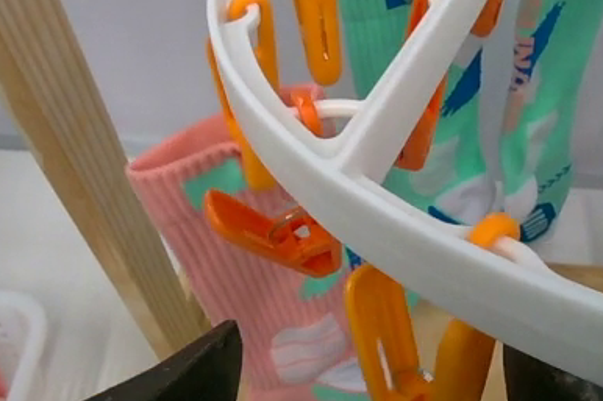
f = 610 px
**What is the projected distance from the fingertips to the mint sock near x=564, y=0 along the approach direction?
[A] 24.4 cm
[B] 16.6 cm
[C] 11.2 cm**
A

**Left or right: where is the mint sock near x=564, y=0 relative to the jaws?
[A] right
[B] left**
A

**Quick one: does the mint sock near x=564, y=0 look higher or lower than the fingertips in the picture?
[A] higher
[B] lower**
A

